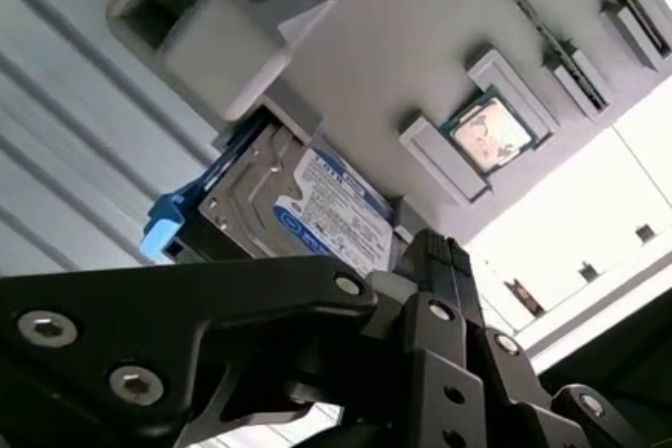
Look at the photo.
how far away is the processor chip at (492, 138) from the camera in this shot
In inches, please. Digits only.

12.5

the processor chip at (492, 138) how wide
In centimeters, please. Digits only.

3.1

